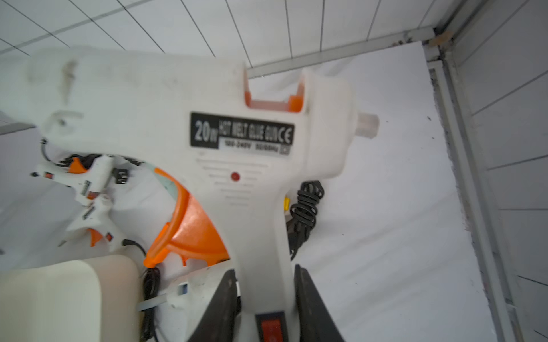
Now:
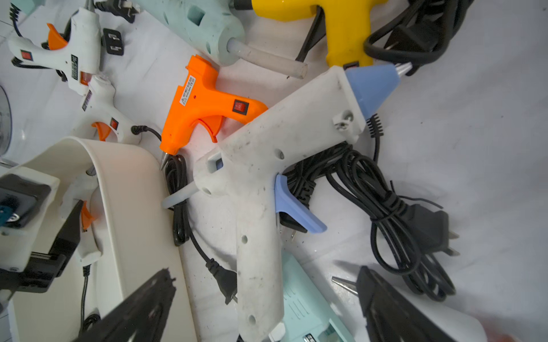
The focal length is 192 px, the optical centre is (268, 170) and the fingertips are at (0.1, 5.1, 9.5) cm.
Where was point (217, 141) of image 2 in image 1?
[185, 266]
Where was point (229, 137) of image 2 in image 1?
[194, 274]
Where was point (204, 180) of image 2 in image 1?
[173, 299]
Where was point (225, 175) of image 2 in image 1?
[187, 299]
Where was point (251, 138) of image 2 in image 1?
[206, 281]
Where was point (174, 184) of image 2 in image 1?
[149, 291]
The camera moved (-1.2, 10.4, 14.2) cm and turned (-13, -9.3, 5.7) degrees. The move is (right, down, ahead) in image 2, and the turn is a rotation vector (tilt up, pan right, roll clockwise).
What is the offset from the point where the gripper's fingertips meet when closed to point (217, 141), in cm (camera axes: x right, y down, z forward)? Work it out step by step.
Match in image 1: (185, 266)
Lens distortion: small, but non-square pixels can throw off triangulation
Estimated depth ≈ 20.3 cm
Right of the camera ≈ -5.4 cm
Down from the camera ≈ -2.9 cm
Offset = (right, down, depth) − fingertips = (-5.4, -2.9, 20.3) − (0.1, 5.1, 9.5) = (-5.5, -8.0, 10.8) cm
Between the fingers? no
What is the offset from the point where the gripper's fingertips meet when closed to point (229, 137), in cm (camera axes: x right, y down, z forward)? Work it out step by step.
Match in image 1: (194, 274)
Lens distortion: small, but non-square pixels can throw off triangulation
Estimated depth ≈ 15.0 cm
Right of the camera ≈ -3.1 cm
Down from the camera ≈ -2.4 cm
Offset = (right, down, depth) − fingertips = (-3.1, -2.4, 15.0) − (0.1, 5.1, 9.5) = (-3.2, -7.5, 5.5) cm
Between the fingers? no
